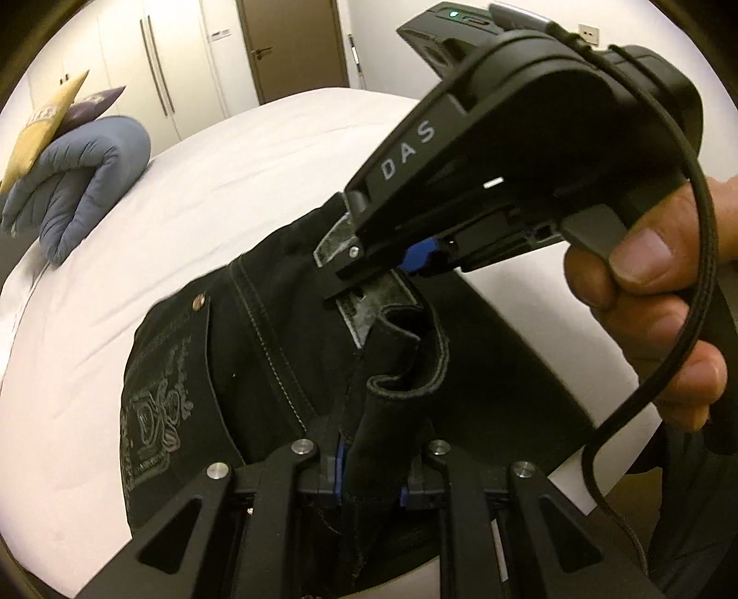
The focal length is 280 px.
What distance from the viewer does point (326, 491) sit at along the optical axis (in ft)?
0.25

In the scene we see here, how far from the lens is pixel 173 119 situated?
143.6 cm

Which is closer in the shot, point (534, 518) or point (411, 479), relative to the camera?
point (534, 518)

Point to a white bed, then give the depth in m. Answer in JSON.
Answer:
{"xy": [231, 184], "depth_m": 0.387}

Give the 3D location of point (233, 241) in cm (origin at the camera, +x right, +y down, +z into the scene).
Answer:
(-14.5, -7.7, 28.2)

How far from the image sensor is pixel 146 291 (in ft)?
0.86

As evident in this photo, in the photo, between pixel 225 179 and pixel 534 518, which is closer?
pixel 534 518

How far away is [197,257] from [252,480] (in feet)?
0.92

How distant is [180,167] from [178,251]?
1.725 ft

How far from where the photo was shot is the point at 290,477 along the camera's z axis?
7.4cm

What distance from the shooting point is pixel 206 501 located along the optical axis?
57mm

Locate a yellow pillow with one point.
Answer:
[42,134]

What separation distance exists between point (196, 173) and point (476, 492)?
0.70m

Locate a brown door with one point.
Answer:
(295,46)

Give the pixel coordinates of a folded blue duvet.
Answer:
(88, 171)

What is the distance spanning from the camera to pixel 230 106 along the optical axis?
69.46 inches

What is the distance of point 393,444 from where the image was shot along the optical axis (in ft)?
0.25

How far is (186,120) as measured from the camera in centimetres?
150.5

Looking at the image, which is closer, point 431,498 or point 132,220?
point 431,498

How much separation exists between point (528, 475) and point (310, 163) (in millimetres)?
426

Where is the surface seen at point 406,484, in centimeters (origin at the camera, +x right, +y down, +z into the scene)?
(1.3, 5.5, 7.7)
